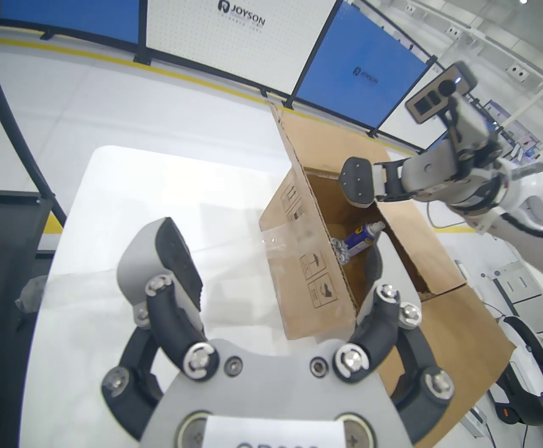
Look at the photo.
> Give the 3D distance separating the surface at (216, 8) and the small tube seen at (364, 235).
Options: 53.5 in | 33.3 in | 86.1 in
86.1 in
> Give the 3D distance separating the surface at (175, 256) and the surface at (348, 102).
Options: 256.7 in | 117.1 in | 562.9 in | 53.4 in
117.1 in
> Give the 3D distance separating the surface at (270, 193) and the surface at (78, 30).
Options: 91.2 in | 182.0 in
91.2 in
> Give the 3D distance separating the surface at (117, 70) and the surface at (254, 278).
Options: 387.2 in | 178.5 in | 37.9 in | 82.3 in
82.3 in
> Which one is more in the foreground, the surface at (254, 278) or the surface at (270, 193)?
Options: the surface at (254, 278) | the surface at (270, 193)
the surface at (254, 278)
